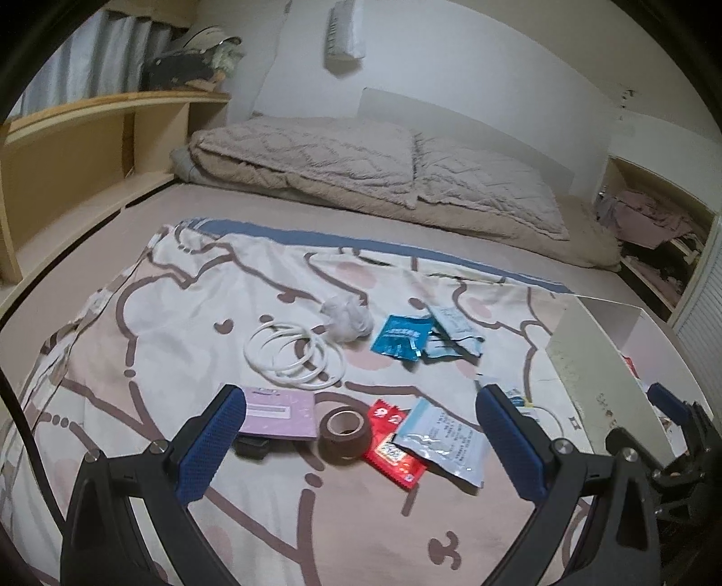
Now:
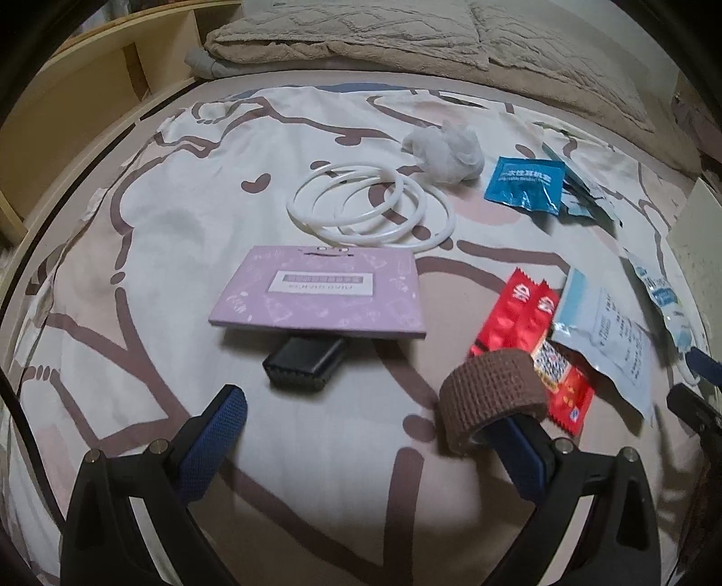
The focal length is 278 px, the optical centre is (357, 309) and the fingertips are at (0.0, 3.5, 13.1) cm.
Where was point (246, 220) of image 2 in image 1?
[219, 354]
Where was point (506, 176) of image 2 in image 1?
[388, 333]
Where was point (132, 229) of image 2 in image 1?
[136, 337]
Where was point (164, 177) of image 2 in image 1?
[158, 301]
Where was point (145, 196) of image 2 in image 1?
[144, 311]
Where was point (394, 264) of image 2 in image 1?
[302, 401]
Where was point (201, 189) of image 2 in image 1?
[186, 322]
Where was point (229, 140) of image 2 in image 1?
[204, 279]
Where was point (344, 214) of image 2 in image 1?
[278, 363]
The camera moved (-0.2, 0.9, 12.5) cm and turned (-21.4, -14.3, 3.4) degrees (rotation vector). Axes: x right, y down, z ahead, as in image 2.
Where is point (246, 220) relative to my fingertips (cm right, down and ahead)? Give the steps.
Match in image 1: (219, 354)
Lens distortion: too large to triangulate
Depth ≈ 17.2 cm
Right of the camera ≈ -7.6 cm
Down from the camera ≈ -6.1 cm
From the fingertips = (right, down, depth) - fingertips = (-7.6, -6.1, 17.2) - (0.0, 3.5, 13.1) = (-7.6, -9.6, 4.1) cm
Between the fingers? no
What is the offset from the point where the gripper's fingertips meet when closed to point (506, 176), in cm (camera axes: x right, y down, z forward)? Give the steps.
Match in image 1: (388, 333)
Lens distortion: too large to triangulate
Depth ≈ 18.3 cm
Right of the camera ≈ 12.1 cm
Down from the camera ≈ -10.9 cm
From the fingertips = (right, down, depth) - fingertips = (12.1, -10.9, 18.3) - (0.0, 3.5, 13.1) = (12.1, -14.4, 5.2) cm
Between the fingers? no
